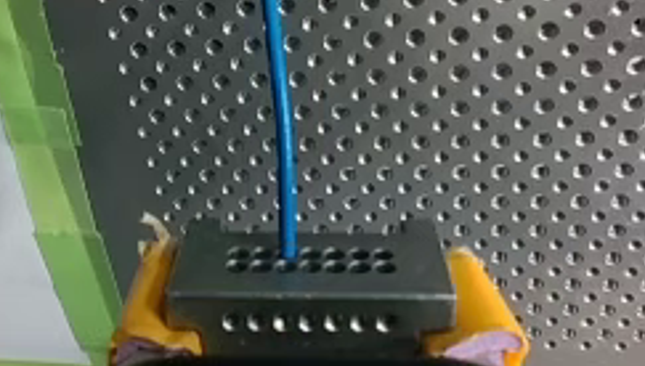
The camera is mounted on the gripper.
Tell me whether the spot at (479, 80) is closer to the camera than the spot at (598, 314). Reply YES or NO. YES.
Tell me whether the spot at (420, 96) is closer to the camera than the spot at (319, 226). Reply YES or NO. YES.
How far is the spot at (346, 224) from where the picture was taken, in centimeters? 45.6
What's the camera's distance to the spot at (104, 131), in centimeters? 43.7
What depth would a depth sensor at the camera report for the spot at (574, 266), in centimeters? 45.3
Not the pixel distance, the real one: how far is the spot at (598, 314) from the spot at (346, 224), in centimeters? 15.7
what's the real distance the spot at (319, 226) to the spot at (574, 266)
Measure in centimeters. 14.4
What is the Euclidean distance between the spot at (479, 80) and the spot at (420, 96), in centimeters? 2.9
